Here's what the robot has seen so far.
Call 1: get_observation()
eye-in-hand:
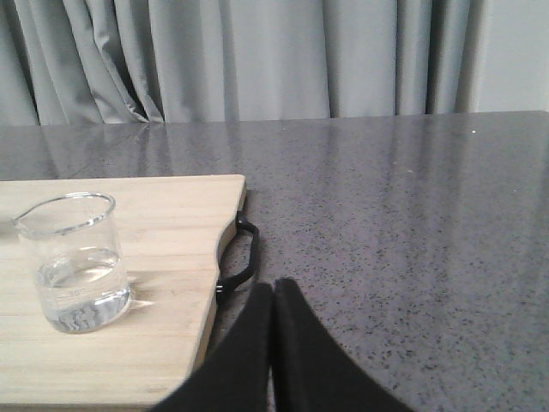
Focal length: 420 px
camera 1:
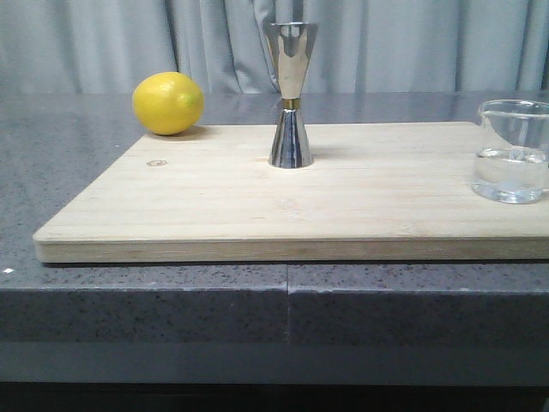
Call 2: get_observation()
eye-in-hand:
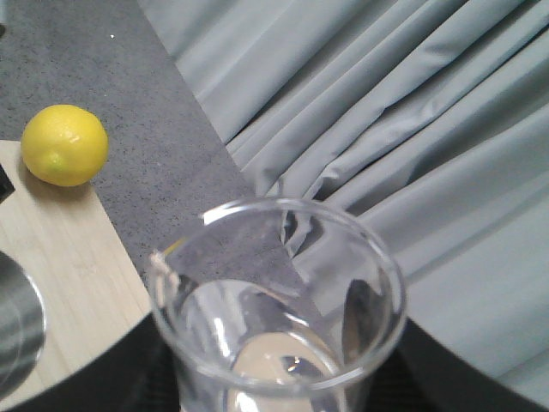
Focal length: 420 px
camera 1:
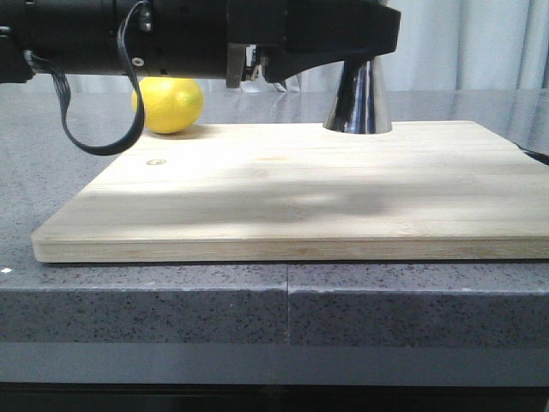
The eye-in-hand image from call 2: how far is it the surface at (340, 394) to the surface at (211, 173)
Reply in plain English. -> A straight line from the surface at (340, 394) to the surface at (211, 173) would be 23.4in long.
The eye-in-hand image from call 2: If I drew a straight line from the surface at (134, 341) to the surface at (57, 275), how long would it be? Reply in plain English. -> Measured point to point, the surface at (134, 341) and the surface at (57, 275) are 11.4in apart.
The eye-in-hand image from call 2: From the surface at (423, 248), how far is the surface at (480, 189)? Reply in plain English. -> As the crow flies, the surface at (423, 248) to the surface at (480, 189) is 4.6in.
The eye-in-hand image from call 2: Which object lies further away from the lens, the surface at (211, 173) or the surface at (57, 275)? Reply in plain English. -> Between the surface at (57, 275) and the surface at (211, 173), the one that lies farther from the camera is the surface at (211, 173).
